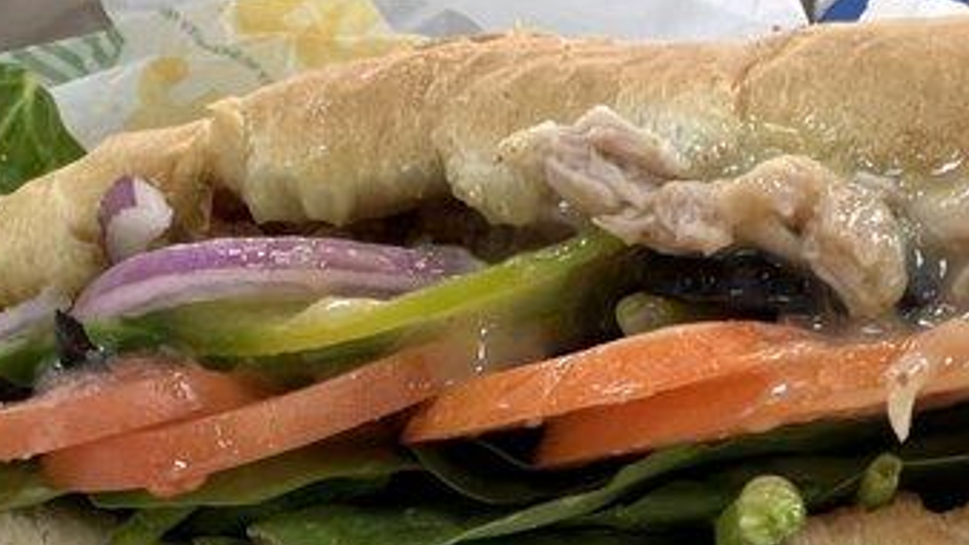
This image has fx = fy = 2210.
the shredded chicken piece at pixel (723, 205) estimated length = 4.7 centimetres
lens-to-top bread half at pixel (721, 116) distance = 26.0 centimetres
